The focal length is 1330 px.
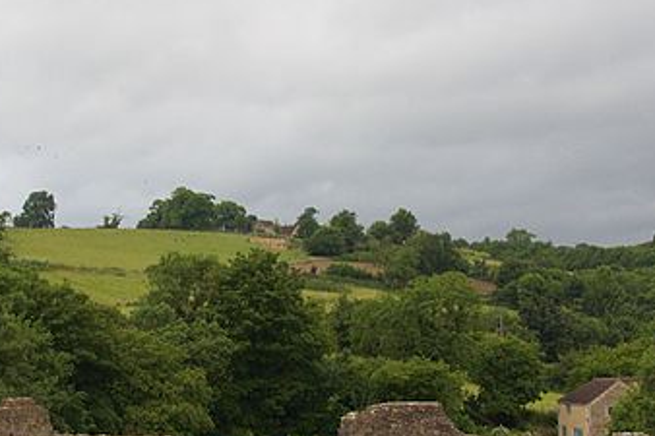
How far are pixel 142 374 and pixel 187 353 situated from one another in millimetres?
5821

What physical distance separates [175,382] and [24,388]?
10388mm

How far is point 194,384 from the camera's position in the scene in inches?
2270

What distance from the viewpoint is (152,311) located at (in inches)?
2572

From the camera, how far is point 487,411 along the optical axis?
3174 inches

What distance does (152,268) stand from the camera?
7116 cm

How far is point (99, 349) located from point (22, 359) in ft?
25.2

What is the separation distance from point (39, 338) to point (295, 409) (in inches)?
758

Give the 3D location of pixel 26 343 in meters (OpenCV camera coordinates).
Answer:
(-11.06, 4.63, 47.95)

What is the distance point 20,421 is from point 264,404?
27788 millimetres

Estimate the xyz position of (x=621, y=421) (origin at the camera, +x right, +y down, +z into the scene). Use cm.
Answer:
(1375, 960, 6352)

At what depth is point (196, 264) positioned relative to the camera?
229ft

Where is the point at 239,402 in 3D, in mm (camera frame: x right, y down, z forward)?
(-4310, 9001, 64503)

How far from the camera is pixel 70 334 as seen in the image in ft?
179

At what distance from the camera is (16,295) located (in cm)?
5292

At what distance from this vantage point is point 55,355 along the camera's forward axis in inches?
2028

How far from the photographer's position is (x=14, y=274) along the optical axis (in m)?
55.0

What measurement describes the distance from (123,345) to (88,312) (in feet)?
6.71
